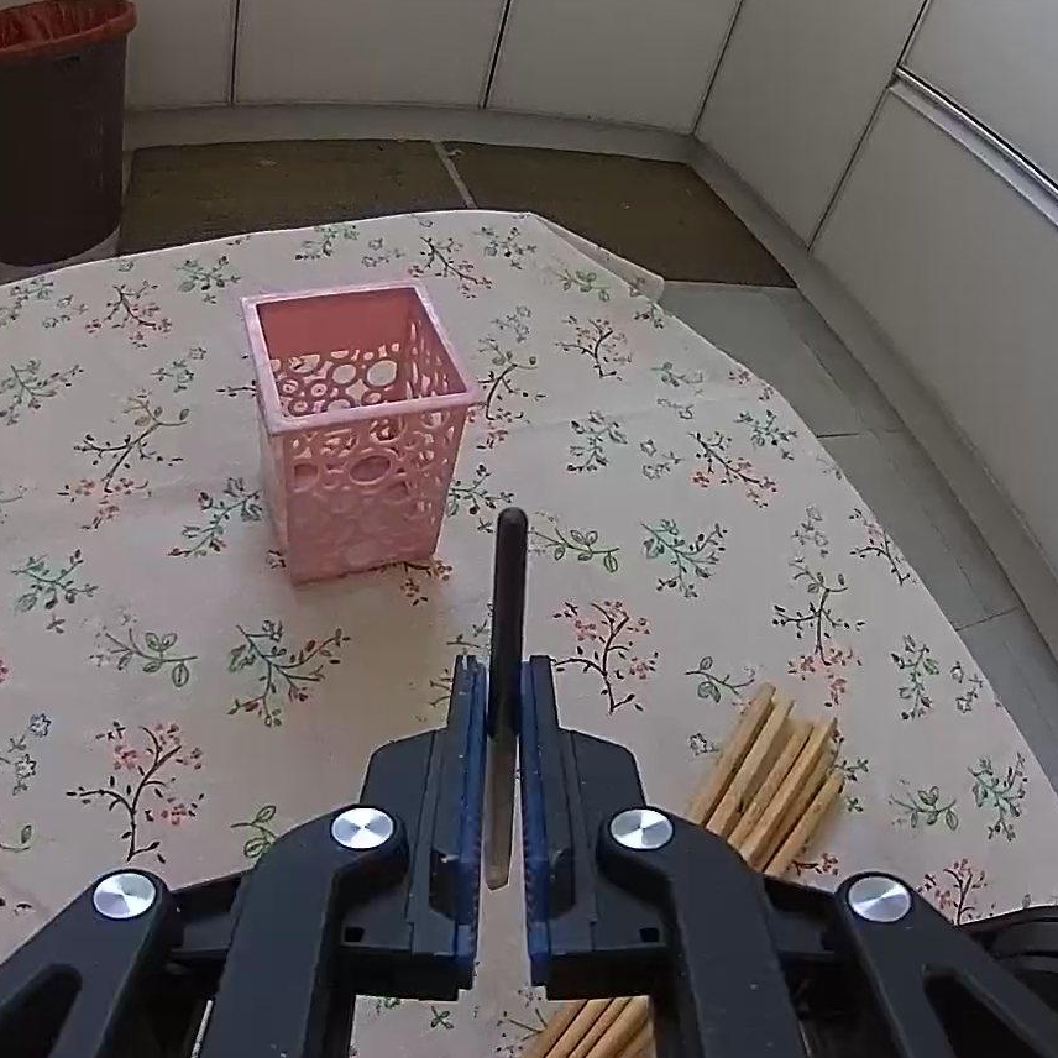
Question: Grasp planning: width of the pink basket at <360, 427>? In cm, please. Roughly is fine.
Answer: 7 cm

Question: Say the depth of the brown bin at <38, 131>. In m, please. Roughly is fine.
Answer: 0.67 m

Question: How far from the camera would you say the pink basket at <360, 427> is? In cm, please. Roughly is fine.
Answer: 26 cm

